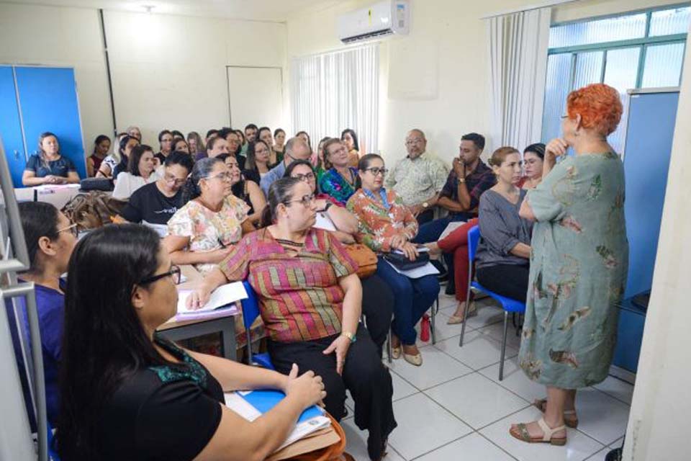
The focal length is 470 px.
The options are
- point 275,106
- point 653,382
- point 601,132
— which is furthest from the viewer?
point 275,106

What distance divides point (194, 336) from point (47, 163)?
5409 mm

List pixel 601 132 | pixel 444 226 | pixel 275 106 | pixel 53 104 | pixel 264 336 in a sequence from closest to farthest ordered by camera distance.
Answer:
1. pixel 601 132
2. pixel 264 336
3. pixel 444 226
4. pixel 53 104
5. pixel 275 106

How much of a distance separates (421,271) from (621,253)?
1.24 m

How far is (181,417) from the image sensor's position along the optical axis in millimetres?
996

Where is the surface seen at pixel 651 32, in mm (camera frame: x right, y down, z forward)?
(2199, -1418, 3381)

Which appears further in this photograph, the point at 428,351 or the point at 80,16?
the point at 80,16

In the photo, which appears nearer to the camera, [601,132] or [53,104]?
[601,132]

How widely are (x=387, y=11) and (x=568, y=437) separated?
469 cm

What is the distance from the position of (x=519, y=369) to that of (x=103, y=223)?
9.53ft

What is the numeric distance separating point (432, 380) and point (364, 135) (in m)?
4.33

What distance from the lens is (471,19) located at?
4.71 metres

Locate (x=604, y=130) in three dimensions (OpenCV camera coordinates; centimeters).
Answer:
(104, -40, 189)

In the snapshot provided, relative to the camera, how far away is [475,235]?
299 centimetres

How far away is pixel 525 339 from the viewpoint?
7.16 feet

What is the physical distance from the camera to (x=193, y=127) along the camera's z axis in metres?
7.84

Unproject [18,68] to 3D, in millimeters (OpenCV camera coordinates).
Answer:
(-4230, -2099, 6090)

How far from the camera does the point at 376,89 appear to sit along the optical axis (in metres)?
6.15

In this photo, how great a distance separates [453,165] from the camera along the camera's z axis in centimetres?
451

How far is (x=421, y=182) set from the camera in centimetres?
487

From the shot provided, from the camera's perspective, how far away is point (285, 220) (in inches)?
86.9

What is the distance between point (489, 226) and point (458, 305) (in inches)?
38.5

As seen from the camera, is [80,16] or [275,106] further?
[275,106]
